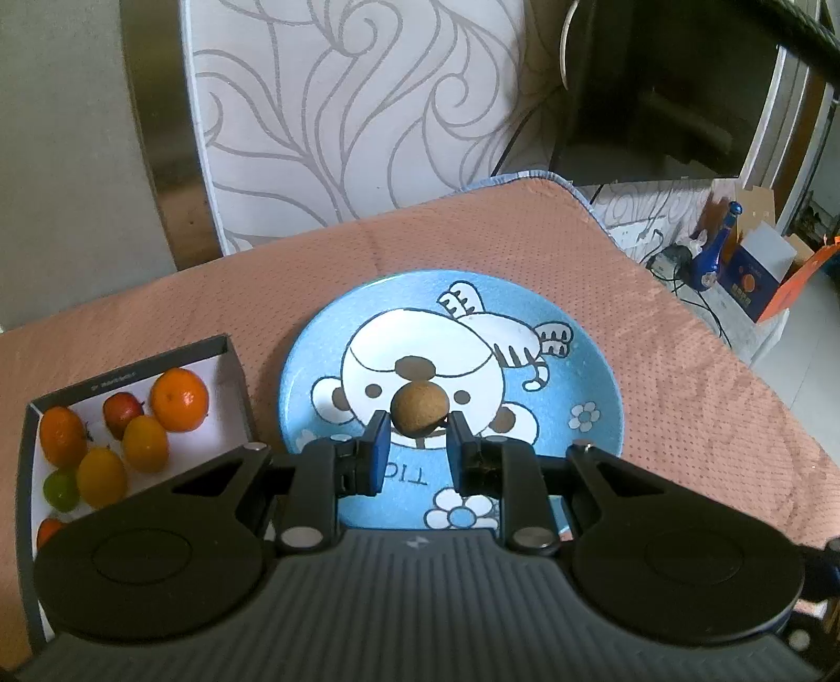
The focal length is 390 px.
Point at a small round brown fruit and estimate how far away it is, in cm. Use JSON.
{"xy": [421, 403], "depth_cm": 15.3}
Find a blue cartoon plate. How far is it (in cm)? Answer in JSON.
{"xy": [512, 361], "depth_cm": 27.3}
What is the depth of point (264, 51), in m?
0.313
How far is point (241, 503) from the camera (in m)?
0.069
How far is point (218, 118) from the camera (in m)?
0.340
